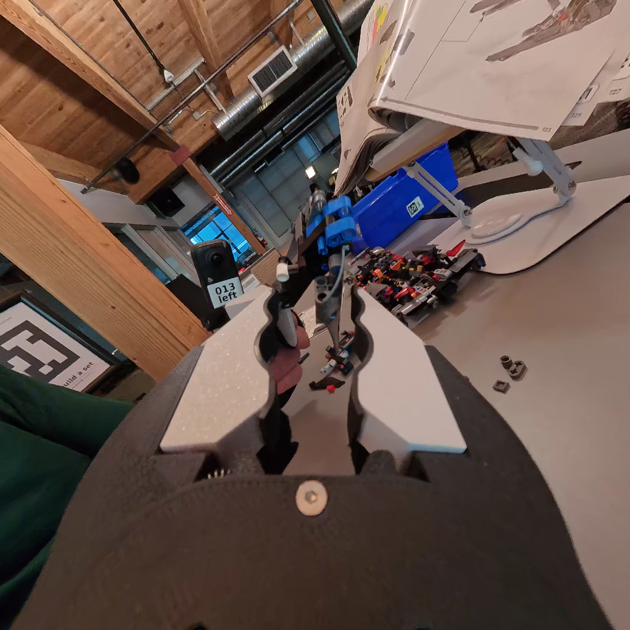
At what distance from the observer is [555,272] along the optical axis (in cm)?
25.1

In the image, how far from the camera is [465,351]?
0.246m

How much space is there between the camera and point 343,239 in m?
0.125

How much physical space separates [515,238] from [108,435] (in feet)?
1.947

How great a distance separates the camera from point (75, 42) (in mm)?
2539

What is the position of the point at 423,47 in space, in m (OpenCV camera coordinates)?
(0.099, -0.244, 0.241)

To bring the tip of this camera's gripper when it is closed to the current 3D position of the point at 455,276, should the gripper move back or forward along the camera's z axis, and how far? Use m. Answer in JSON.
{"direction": "forward", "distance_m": 0.154}

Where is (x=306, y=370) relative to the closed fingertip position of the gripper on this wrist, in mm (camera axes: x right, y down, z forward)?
(-13, 101, 260)

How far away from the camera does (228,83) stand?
4.047 metres

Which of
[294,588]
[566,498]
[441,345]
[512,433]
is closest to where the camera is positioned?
[294,588]

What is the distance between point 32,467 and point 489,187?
786 millimetres

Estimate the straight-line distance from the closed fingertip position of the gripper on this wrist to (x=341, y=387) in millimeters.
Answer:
201

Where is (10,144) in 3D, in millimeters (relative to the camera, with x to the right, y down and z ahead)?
(-813, -455, 706)

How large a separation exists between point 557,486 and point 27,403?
1.623ft

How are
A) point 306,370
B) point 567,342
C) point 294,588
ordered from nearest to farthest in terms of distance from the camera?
point 294,588
point 567,342
point 306,370

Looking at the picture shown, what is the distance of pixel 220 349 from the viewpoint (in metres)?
0.090

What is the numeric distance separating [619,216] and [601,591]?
30.9 cm

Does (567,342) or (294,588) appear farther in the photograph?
(567,342)

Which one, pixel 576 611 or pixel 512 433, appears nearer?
pixel 576 611

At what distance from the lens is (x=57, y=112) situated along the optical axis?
295.8 centimetres

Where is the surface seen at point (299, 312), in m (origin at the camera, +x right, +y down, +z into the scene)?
(-0.038, -0.006, 0.661)

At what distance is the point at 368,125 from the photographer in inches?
14.01

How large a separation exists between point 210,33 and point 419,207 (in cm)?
408.8

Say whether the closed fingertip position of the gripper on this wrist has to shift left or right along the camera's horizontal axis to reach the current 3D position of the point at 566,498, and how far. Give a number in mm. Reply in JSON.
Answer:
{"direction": "right", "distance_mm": 127}

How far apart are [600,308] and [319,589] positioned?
269mm

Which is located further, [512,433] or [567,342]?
[567,342]

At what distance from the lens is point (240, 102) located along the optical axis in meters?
4.084
